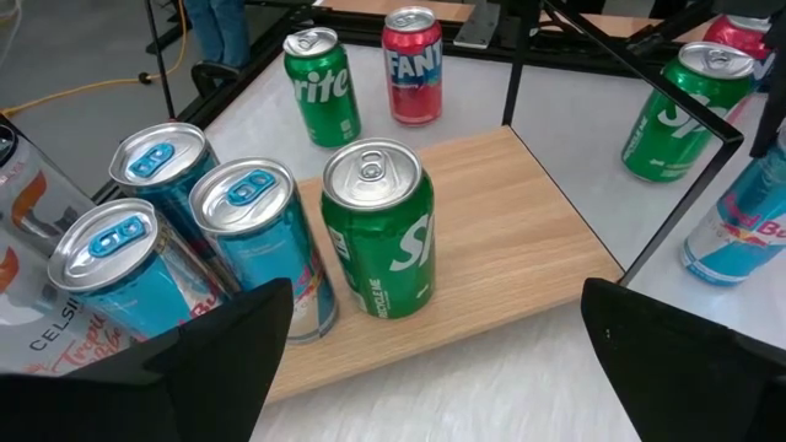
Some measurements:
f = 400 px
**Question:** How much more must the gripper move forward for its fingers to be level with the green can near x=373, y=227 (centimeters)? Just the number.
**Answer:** 9.8

